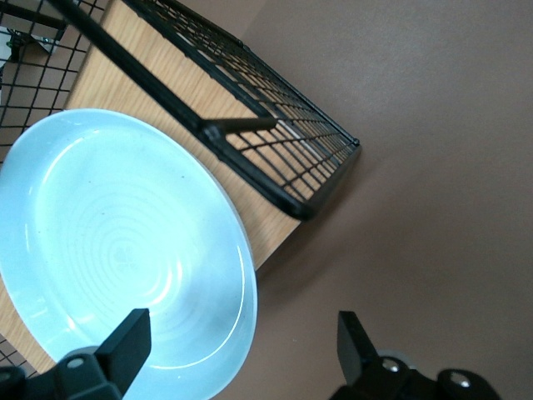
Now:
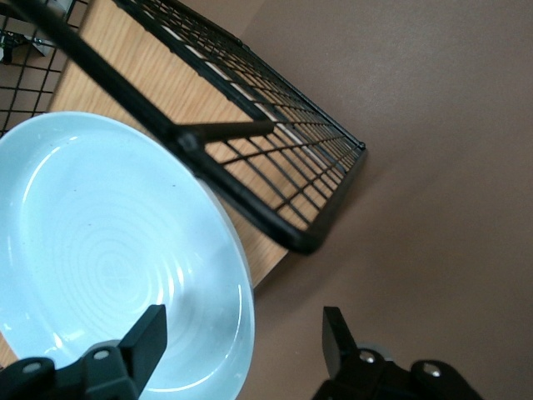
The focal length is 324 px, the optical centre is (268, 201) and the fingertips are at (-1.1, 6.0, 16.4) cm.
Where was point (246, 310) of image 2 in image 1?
[250, 288]
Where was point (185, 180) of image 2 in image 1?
[193, 171]
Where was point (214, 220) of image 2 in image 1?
[220, 207]
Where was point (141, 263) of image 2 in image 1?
[151, 249]
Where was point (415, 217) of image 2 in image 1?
[407, 211]
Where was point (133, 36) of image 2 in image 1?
[146, 40]
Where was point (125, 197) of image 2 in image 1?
[138, 186]
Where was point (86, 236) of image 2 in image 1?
[99, 224]
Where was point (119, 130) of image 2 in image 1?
[132, 125]
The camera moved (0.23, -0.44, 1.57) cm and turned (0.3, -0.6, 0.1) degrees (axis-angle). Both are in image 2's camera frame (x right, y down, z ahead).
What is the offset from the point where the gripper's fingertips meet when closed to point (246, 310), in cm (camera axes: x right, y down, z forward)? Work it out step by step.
Same point in image 1: (250, 288)
Lens distortion: small
With the camera's turn undone = (250, 288) rotated by (-0.3, 0.6, -0.1) degrees = (254, 290)
Parallax in y = 290 − 310 = -20 px
Pixels from centre = 290 − 201 = 89 px
Depth = (focal length × move down − pixels from centre × move ahead) ÷ parallax = (324 × (-0.44) − 89 × 1.57) ÷ (-20) = (-142.56 − 139.73) ÷ (-20) = -282.29 ÷ (-20) = 14.1 cm
Right of the camera = (x − centre x) × depth ÷ focal length = (246 − 268) × 14.1 ÷ 324 = -1.0 cm
Down from the camera = (y − centre y) × depth ÷ focal length = (310 − 201) × 14.1 ÷ 324 = 4.7 cm
Offset = (right, down, depth) − fingertips = (-1.0, 4.7, 14.1) − (-1.1, 6.0, 16.4) = (0.1, -1.3, -2.3) cm
Between the fingers? maybe
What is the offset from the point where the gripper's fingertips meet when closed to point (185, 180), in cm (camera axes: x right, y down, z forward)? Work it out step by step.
Same point in image 1: (193, 171)
Lens distortion: small
With the camera's turn undone = (193, 171) rotated by (-0.3, 0.6, -0.1) degrees = (197, 173)
Parallax in x = 197 − 185 = 12 px
Pixels from centre = 197 − 268 = -71 px
Depth = (focal length × move right − pixels from centre × move ahead) ÷ parallax = (324 × 0.23 − (-71) × 1.57) ÷ 12 = (74.52 − (-111.47)) ÷ 12 = 185.99 ÷ 12 = 15.5 cm
Right of the camera = (x − centre x) × depth ÷ focal length = (185 − 268) × 15.5 ÷ 324 = -4.0 cm
Down from the camera = (y − centre y) × depth ÷ focal length = (180 − 201) × 15.5 ÷ 324 = -1.0 cm
Offset = (right, down, depth) − fingertips = (-4.0, -1.0, 15.5) − (-1.1, 6.0, 16.4) = (-2.9, -7.0, -0.9) cm
Between the fingers? no
